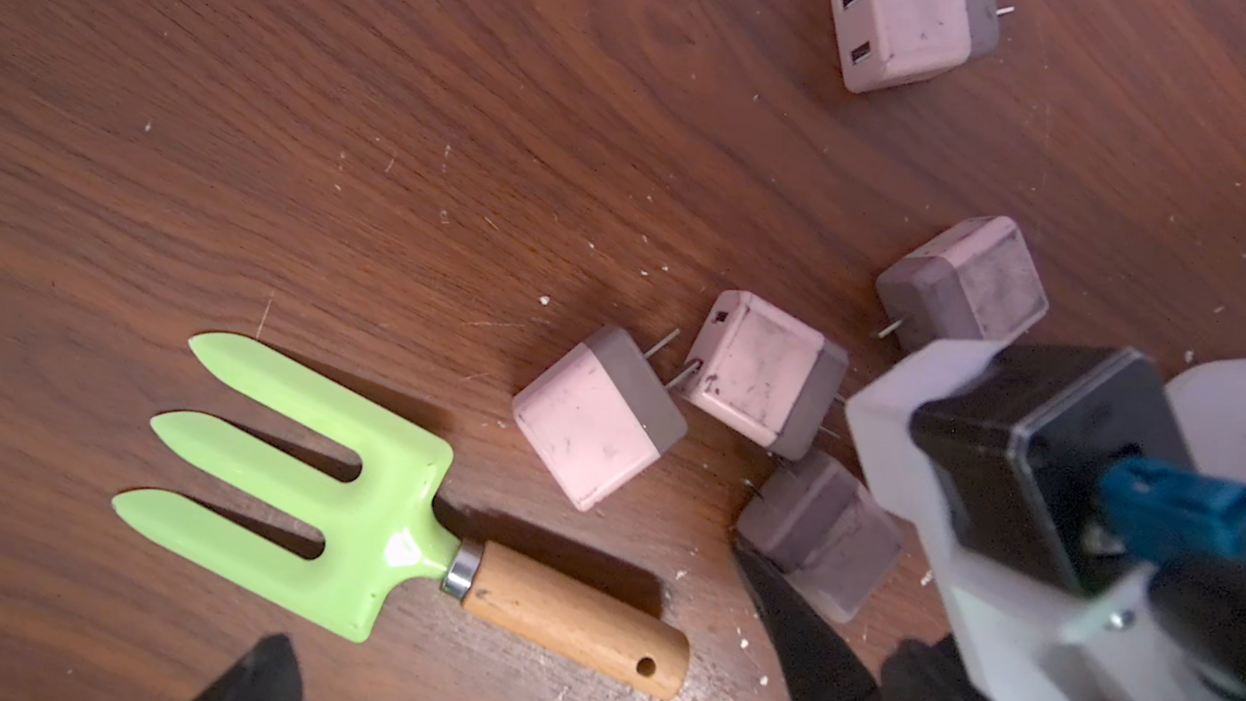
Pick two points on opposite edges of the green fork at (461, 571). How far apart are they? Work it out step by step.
Real span ≈ 19.1 cm
Edges: (155, 416), (682, 684)
Span in the image = √((682 - 155)² + (684 - 416)²) = 591 px
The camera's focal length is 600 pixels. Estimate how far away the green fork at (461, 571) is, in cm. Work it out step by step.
Distance = focal length · real span / span in the image = 600 · 19.1 / 591 = 19.4 cm
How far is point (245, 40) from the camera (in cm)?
19.0
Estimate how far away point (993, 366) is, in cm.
13.2
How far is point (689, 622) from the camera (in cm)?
23.1
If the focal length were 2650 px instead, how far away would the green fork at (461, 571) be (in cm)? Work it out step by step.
Distance = focal length · real span / span in the image = 2650 · 19.1 / 591 = 85.6 cm
